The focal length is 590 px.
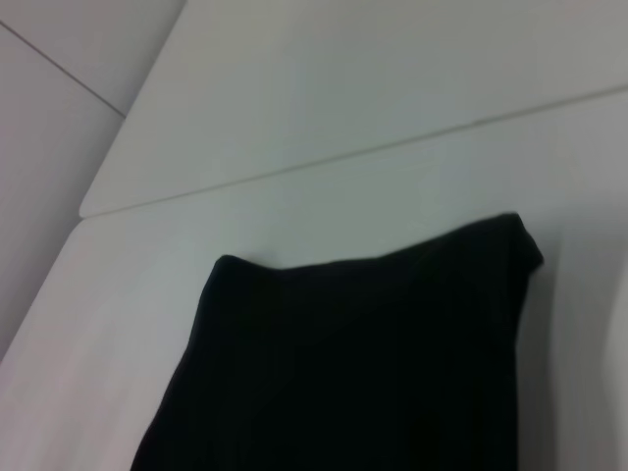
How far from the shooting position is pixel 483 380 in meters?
0.279

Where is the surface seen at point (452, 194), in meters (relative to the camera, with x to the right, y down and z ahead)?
(0.081, -0.026, 0.361)

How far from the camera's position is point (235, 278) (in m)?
0.458

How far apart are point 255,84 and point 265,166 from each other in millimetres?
142

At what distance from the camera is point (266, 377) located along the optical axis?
370mm

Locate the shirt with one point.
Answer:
(344,362)

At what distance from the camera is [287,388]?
35.4 cm

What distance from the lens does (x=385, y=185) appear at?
0.407 m

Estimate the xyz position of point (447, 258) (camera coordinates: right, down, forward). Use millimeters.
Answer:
(69, 11, 322)

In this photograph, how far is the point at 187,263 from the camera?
528mm

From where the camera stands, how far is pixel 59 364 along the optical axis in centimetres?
59.1

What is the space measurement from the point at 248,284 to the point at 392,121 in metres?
0.162

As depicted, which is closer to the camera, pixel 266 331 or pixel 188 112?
pixel 266 331

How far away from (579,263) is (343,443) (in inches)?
5.78

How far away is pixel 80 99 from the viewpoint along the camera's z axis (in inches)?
32.35

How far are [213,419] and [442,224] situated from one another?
19.2 cm

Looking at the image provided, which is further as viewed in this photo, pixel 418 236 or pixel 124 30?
pixel 124 30
